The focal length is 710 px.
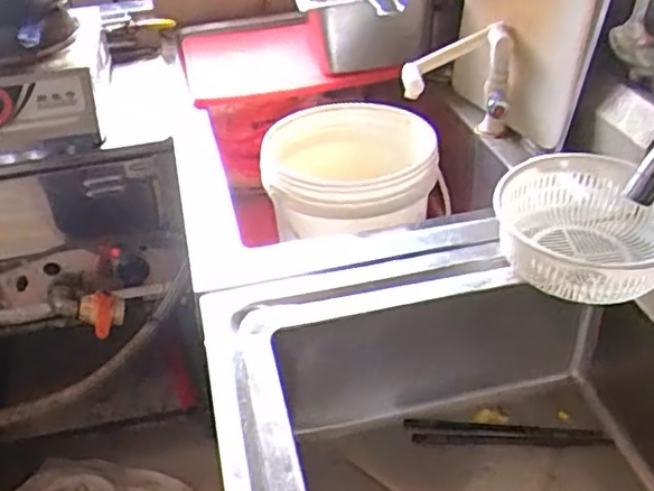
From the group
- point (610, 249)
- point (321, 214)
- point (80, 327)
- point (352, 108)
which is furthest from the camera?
point (80, 327)

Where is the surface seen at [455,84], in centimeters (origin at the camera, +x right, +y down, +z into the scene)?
(24.1, -30.3, 134.1)

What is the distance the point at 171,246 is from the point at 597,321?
759 mm

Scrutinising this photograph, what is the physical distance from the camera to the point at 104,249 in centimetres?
130.9

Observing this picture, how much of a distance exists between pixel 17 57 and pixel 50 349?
1.809 feet

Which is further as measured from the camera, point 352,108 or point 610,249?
point 352,108

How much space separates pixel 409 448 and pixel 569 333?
10.15 inches

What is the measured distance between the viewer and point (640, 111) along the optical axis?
931 mm

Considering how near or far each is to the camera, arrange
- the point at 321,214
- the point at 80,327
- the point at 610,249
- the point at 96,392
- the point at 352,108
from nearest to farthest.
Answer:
1. the point at 610,249
2. the point at 321,214
3. the point at 352,108
4. the point at 80,327
5. the point at 96,392

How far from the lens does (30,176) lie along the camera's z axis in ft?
3.92

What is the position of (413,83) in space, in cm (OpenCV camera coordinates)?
(13.9, -25.9, 113.7)

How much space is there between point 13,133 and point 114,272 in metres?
0.32

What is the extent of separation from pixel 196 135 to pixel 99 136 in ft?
0.72

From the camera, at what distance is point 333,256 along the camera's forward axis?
35.84 inches

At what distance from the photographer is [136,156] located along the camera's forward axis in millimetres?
1206

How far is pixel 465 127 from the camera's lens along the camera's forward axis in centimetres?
123.2

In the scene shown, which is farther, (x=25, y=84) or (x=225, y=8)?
(x=225, y=8)

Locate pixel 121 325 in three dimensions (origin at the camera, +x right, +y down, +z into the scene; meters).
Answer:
(-0.400, 0.156, 1.359)

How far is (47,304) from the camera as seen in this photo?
1.32 meters

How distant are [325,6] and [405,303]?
0.76m

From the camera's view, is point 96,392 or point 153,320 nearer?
point 153,320

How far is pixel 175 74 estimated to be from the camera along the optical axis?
1.49 m

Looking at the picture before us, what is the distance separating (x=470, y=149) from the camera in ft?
4.09
